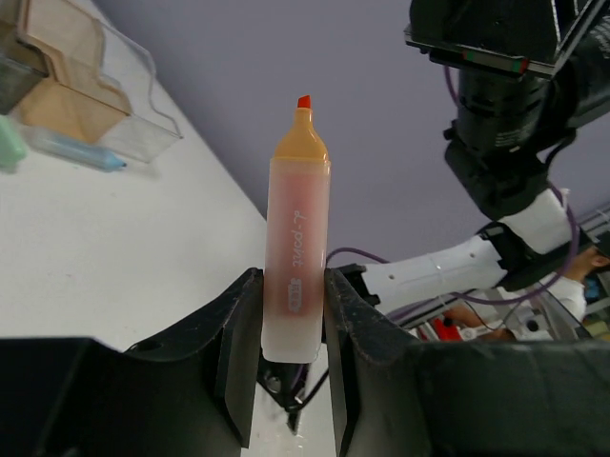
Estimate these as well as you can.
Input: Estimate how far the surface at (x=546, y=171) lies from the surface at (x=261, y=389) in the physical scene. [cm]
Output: 37.3
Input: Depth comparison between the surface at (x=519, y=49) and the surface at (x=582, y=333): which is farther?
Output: surface at (x=582, y=333)
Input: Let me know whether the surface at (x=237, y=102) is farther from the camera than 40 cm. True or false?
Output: True
